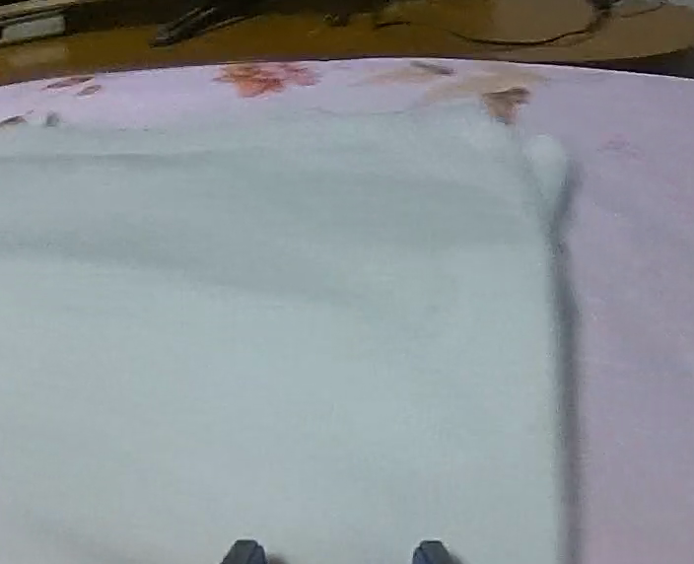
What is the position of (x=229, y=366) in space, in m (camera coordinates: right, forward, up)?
(-0.034, 0.205, -0.024)

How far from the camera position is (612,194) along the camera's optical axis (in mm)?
295

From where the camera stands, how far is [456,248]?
0.816ft

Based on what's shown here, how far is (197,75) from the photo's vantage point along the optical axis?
17.32 inches

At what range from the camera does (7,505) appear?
0.530ft

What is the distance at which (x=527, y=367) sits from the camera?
0.649 feet

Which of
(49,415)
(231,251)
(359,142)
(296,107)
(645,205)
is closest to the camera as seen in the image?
(49,415)

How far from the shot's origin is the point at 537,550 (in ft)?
0.490

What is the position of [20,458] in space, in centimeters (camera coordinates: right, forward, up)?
(-8.7, 17.5, -4.5)

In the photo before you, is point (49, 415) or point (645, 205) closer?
point (49, 415)

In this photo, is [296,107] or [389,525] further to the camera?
[296,107]

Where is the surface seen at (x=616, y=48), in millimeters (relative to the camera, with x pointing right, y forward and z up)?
(307, 771, 277)

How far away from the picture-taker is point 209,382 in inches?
7.87

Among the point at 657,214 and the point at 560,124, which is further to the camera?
the point at 560,124

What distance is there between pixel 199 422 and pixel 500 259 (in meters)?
0.115

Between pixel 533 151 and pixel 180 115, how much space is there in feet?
0.611

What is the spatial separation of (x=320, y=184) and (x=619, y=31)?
704mm

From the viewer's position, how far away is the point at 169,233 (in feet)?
0.881

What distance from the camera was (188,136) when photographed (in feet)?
1.153

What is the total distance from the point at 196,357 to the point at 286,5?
2.584ft

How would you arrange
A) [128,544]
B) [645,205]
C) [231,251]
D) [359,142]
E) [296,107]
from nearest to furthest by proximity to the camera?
1. [128,544]
2. [231,251]
3. [645,205]
4. [359,142]
5. [296,107]

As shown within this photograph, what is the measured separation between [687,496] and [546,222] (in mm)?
127

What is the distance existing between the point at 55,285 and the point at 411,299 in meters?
0.124
